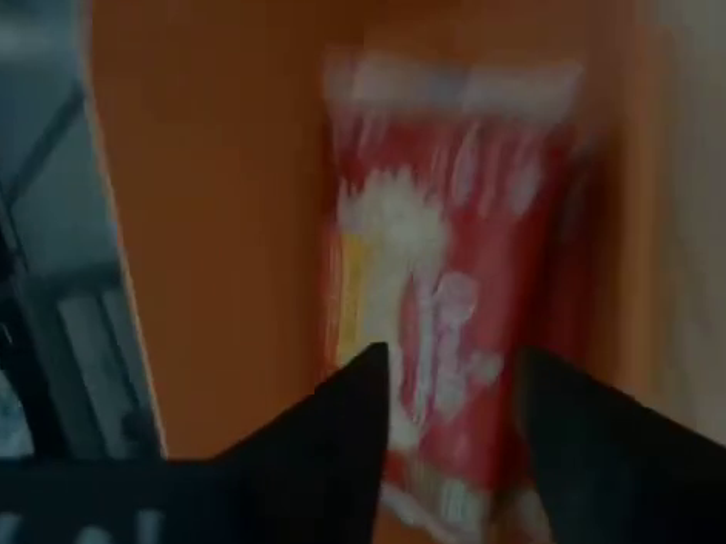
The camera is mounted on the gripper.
How far would the fingers have to move in a straight line to touch the red popcorn bag located at (444,264)?
A) 12.0 centimeters
B) 6.2 centimeters
Answer: B)
